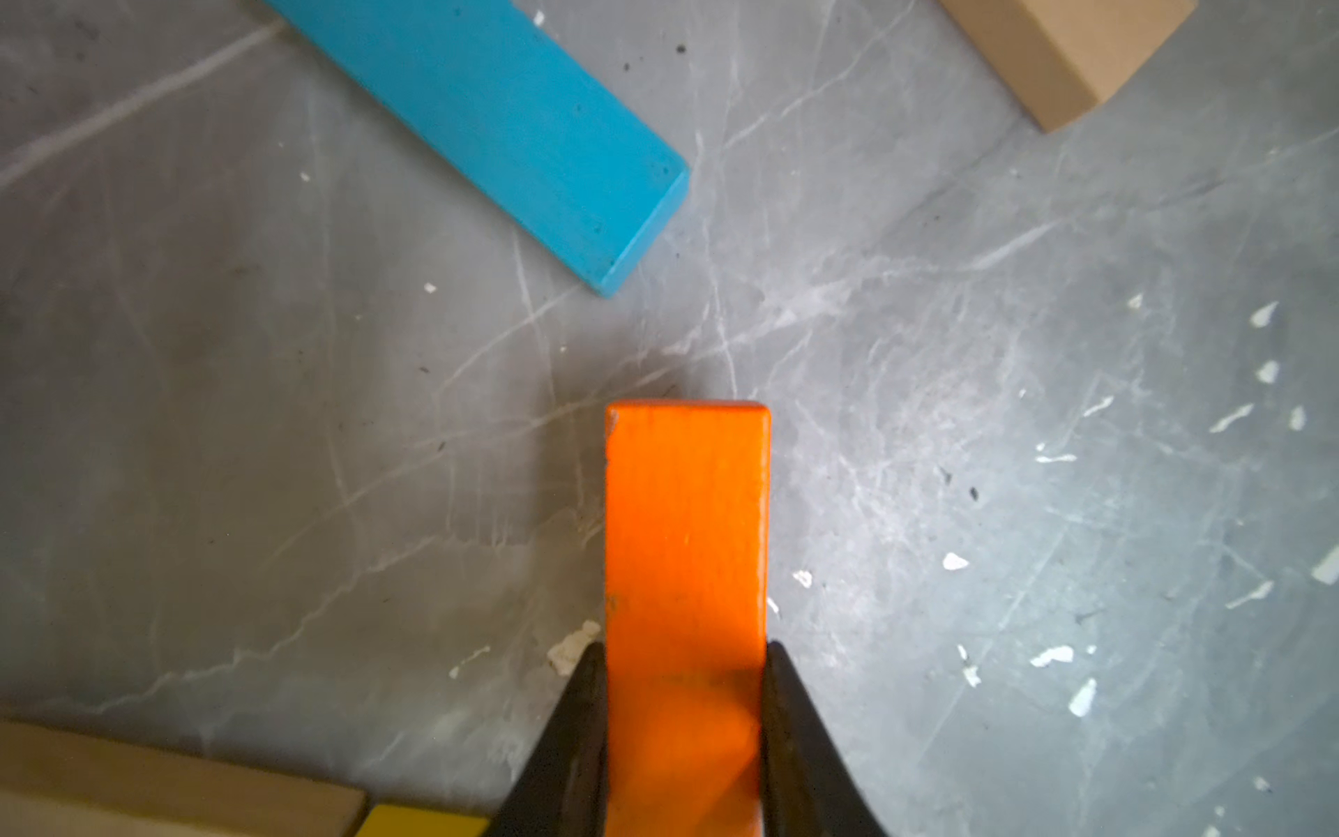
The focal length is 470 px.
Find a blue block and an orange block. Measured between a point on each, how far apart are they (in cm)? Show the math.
Blue block: at (467, 71), depth ≈ 8.9 cm
Orange block: at (667, 640), depth ≈ 7.6 cm
Gap in the image plane ≈ 10.3 cm
Depth gap = 8.9 - 7.6 = 1.3 cm
Straight-line distance = √(gap in the image plane² + depth gap²) = √(10.3² + 1.3²) = 10.4 cm
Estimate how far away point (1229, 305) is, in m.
0.11
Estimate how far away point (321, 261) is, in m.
0.10
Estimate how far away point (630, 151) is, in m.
0.09
